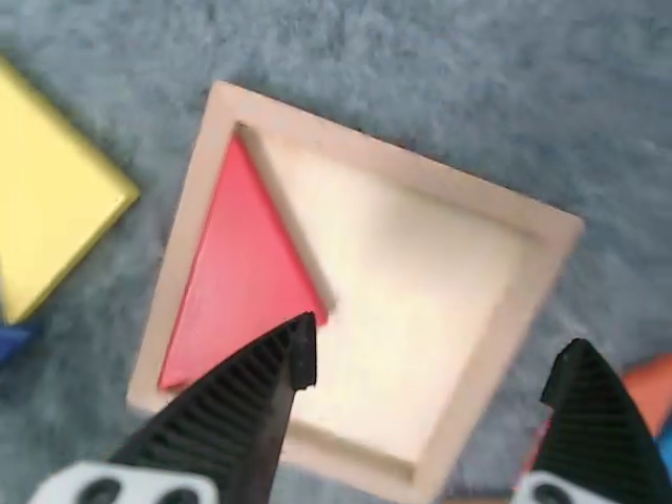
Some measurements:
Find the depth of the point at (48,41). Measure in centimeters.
Close to 15.4 centimeters.
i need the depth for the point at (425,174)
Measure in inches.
About 5.9 inches from the camera.
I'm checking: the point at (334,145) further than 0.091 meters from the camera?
Yes
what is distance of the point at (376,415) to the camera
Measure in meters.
Approximately 0.181 meters.
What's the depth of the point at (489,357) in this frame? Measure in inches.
Approximately 6.5 inches.
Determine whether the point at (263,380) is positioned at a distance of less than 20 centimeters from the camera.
Yes
